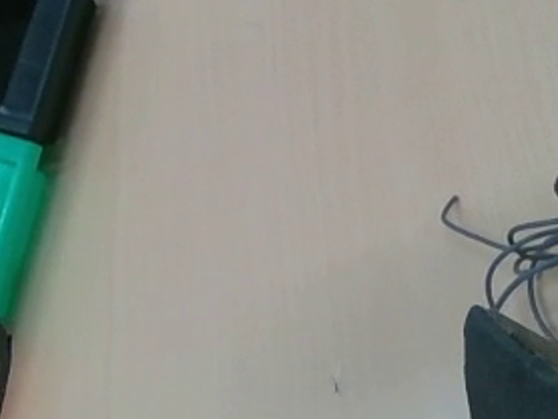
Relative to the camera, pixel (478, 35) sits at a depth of 323 mm.
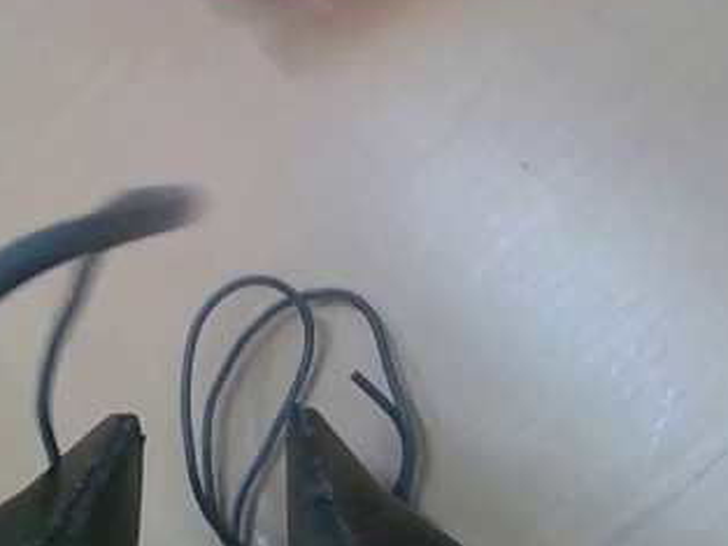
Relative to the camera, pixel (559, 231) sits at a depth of 164 mm.
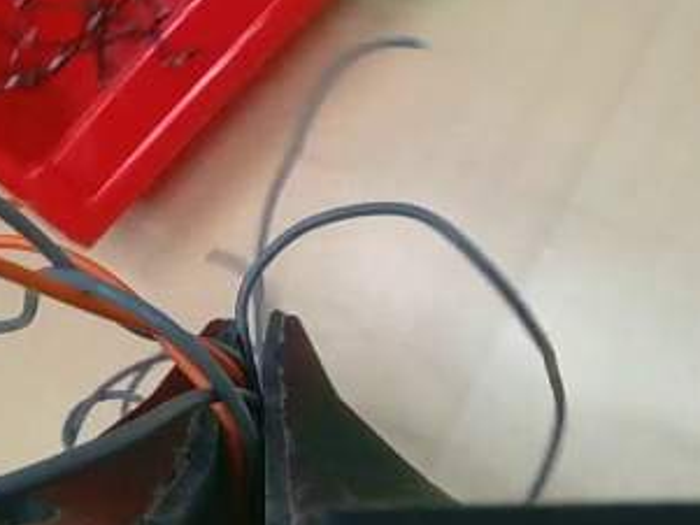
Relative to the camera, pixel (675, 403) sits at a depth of 218 mm.
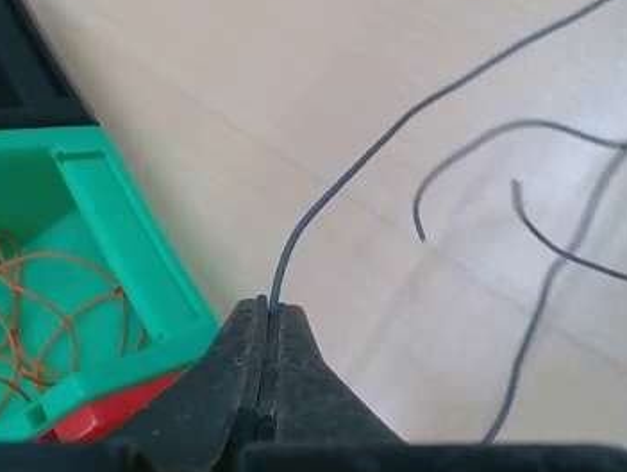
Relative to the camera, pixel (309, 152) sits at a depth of 316 mm.
